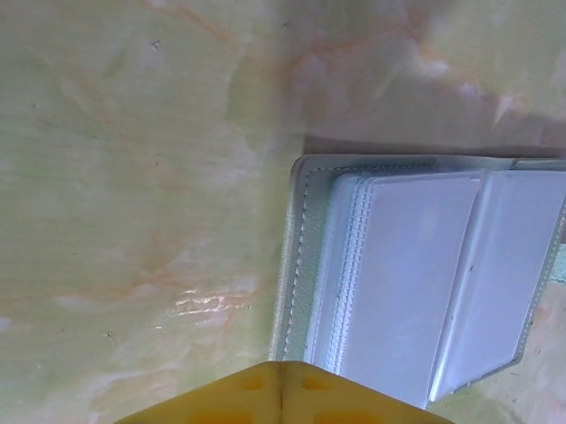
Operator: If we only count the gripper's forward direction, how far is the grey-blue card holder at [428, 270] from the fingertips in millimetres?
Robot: 49 mm
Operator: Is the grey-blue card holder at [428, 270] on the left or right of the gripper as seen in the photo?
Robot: Right
